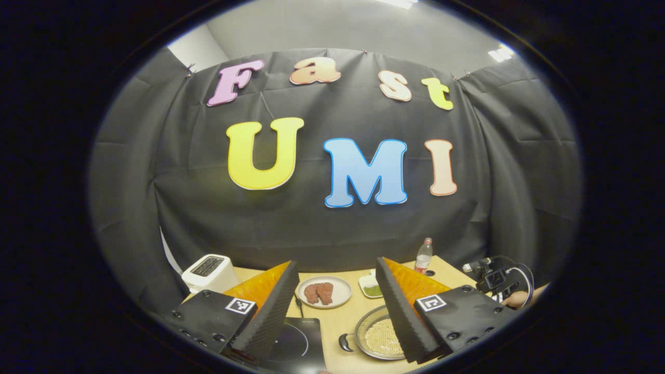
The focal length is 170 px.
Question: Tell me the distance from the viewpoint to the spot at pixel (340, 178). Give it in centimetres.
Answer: 69.7 cm

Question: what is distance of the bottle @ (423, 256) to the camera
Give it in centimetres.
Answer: 53.3 cm

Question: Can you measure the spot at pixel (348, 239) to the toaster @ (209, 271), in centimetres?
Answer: 59.0 cm

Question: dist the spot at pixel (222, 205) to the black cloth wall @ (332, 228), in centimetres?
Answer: 51.0 cm

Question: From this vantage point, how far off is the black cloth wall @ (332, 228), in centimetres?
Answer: 69.1 cm

